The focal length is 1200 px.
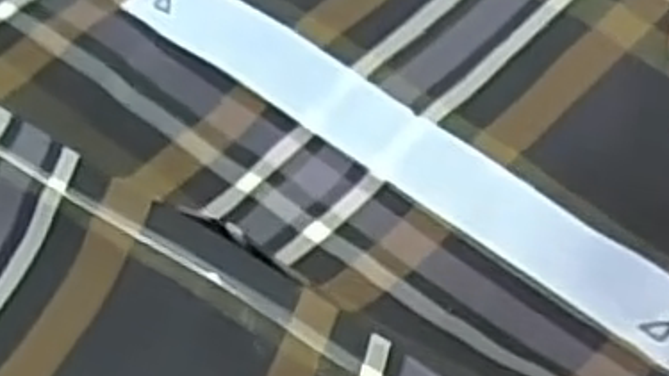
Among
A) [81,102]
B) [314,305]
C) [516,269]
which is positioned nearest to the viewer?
[314,305]

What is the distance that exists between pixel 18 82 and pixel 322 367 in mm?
153

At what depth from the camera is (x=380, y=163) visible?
35.1 cm

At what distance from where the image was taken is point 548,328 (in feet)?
1.048

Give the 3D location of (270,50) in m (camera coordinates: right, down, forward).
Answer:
(-0.020, -0.043, 0.374)

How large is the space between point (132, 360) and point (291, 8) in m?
0.132

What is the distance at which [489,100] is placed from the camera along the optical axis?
1.195 ft

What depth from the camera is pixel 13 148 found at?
33.8cm

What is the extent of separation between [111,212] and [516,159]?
4.60 inches

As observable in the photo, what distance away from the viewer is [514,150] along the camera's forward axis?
35.1 centimetres

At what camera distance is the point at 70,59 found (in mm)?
383

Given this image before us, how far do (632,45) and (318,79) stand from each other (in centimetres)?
9.9

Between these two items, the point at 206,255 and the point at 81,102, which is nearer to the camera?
the point at 206,255

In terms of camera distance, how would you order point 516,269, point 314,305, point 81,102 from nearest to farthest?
point 314,305 < point 516,269 < point 81,102

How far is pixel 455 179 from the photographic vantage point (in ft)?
1.132

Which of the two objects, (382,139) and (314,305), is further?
(382,139)

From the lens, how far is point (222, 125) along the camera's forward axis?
365mm

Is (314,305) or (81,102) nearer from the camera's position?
(314,305)

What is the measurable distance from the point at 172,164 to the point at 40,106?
0.158 ft

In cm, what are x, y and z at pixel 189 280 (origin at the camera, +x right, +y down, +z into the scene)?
(-3.8, 2.5, 31.6)

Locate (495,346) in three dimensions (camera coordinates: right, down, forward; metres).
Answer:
(0.042, 0.042, 0.312)

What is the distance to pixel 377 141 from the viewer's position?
1.162 feet
